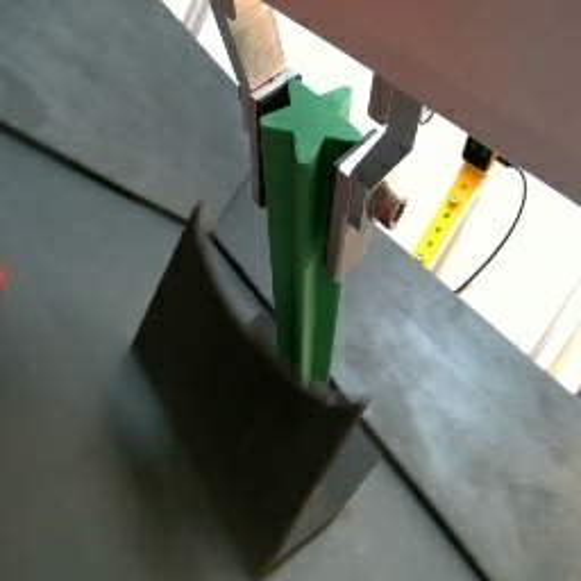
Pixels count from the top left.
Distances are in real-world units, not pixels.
[INFO] Distance (point (502, 418), point (352, 169)): 34.9 centimeters.
[INFO] Distance (point (477, 212), point (330, 169)): 52.8 centimeters.
[INFO] Distance (point (196, 445), point (23, 284)): 10.9 centimeters.
[INFO] point (196, 445) or point (330, 169) in front: Point (330, 169).
